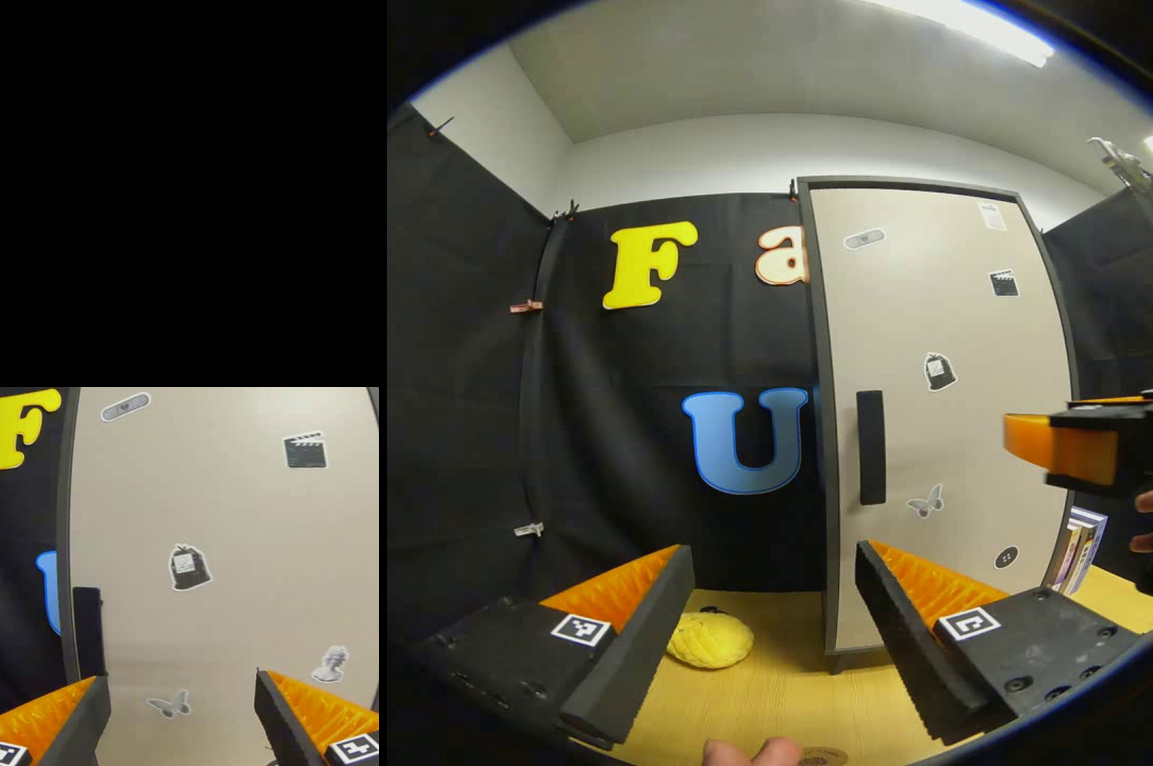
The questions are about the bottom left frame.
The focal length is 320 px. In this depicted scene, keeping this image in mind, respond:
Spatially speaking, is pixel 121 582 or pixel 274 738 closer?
pixel 274 738

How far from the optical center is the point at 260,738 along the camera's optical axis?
33.9 cm

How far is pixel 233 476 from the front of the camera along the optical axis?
0.983 ft

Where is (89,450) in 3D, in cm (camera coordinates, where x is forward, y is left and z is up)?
(30.0, 11.0, 15.5)

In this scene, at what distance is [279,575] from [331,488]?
120 millimetres

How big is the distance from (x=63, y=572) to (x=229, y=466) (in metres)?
0.21

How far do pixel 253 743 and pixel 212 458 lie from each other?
394 mm

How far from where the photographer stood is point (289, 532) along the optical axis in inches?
11.93

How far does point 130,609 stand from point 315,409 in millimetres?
328

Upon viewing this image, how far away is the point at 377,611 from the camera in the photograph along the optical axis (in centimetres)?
30.8

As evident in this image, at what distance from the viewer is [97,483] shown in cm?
30.3

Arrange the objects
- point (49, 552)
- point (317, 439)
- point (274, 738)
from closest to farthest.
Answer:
point (274, 738) < point (317, 439) < point (49, 552)

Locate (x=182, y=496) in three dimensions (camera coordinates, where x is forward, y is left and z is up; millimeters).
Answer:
(304, 7, 92)

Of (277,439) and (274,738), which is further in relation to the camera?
(277,439)

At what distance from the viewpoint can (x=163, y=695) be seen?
327 mm

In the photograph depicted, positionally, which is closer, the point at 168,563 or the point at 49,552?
the point at 168,563

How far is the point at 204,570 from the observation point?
1.018 feet

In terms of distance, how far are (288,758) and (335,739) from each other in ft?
0.06

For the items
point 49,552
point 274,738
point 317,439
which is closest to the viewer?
point 274,738

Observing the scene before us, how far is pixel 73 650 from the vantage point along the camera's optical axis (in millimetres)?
309

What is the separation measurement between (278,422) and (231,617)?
0.806ft

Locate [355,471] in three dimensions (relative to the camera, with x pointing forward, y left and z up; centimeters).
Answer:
(28.9, -18.7, 12.5)

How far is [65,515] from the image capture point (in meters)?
0.30
